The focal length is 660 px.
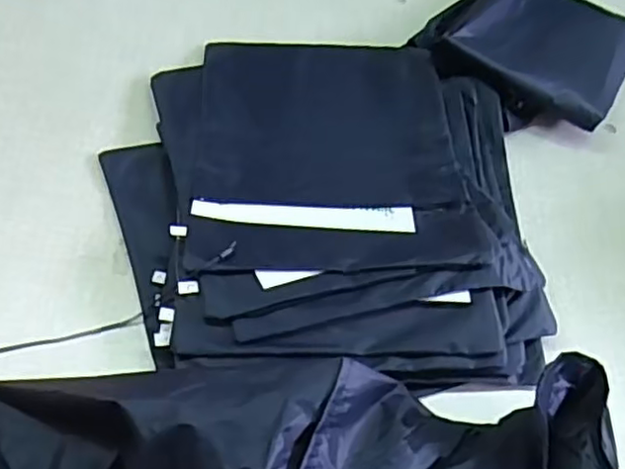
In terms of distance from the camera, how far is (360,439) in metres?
0.455

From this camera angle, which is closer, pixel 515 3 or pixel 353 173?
pixel 353 173

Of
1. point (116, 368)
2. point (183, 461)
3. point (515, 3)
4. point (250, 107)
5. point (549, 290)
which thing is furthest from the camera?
point (515, 3)

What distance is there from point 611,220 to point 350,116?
0.991 ft

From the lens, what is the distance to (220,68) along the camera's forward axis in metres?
0.771

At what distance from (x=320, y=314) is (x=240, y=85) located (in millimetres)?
311

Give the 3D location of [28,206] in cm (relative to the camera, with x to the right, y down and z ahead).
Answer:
(-27.9, -2.8, 65.2)

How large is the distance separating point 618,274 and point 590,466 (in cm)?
24.3

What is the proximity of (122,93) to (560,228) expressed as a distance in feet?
1.645

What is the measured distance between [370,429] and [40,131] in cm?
48.4

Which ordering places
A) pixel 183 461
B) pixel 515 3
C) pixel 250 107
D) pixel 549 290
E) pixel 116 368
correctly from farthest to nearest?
pixel 515 3 → pixel 250 107 → pixel 549 290 → pixel 116 368 → pixel 183 461

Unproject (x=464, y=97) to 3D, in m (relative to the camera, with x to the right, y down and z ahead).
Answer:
(0.176, -0.158, 0.769)

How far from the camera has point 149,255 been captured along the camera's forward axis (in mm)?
617

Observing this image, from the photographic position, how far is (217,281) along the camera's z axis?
56.7cm

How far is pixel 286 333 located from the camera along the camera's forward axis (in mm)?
557

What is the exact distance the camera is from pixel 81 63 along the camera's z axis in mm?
780

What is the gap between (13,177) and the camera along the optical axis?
0.672 m

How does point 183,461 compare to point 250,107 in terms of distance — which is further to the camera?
point 250,107

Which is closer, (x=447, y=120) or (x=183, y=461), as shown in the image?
(x=183, y=461)

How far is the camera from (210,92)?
0.741 m

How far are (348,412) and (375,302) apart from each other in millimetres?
132

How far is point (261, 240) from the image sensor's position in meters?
0.590

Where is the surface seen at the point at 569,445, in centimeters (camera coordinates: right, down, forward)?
(19.5, 16.0, 50.5)
